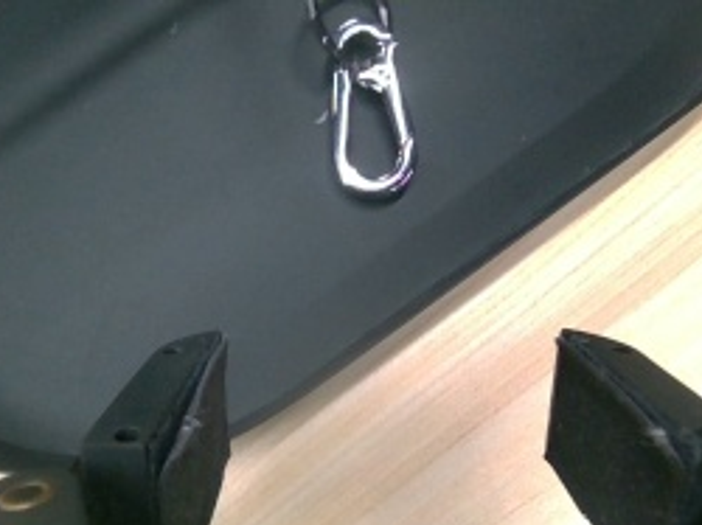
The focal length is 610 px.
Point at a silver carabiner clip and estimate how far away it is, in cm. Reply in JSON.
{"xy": [363, 43], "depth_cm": 17.3}
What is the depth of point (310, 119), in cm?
17.1
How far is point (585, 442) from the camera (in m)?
0.090
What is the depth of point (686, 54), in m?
0.183
